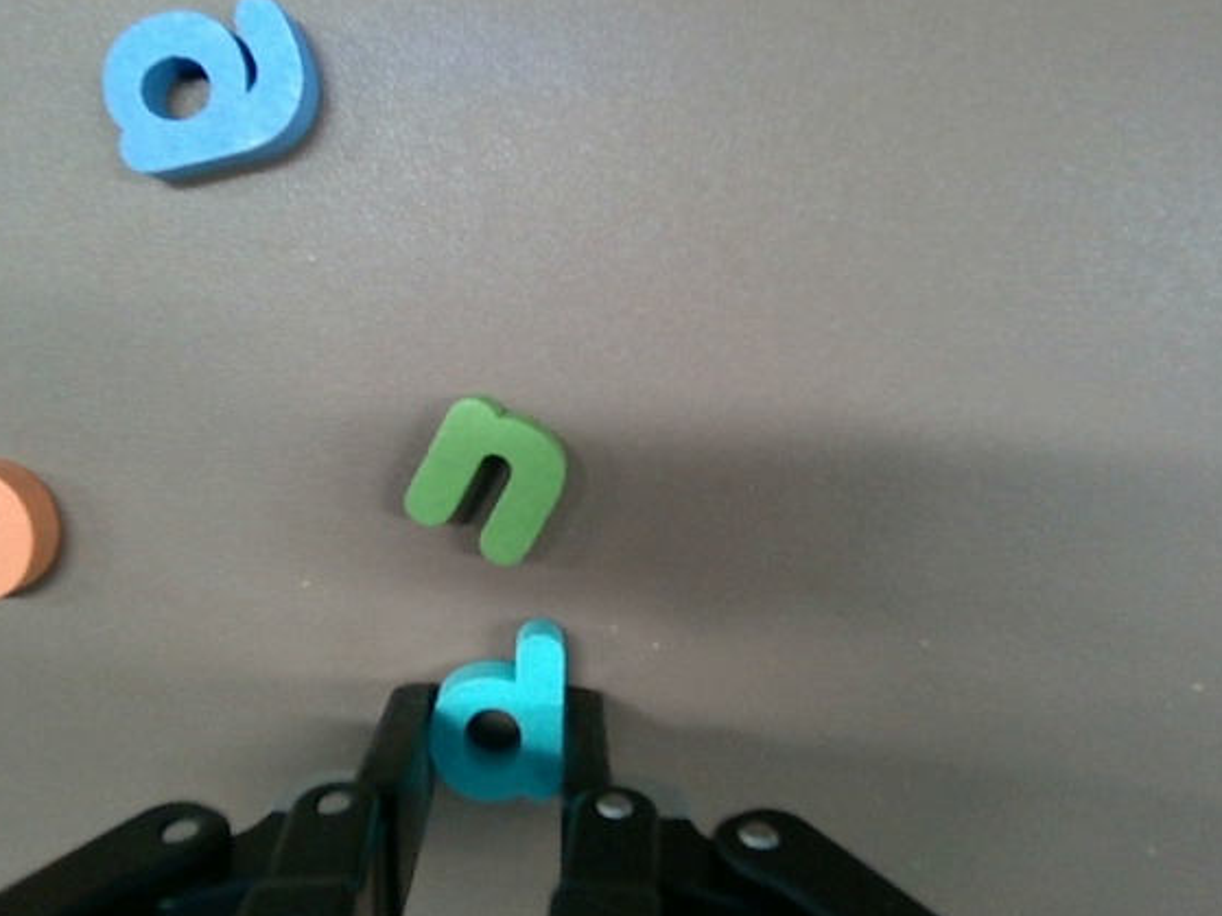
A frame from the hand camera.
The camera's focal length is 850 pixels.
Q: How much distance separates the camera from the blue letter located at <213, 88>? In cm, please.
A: 13.8 centimeters.
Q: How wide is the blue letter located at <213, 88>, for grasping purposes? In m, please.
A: 0.025 meters.
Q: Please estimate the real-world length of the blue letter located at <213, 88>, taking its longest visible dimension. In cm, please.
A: 3.6 centimeters.
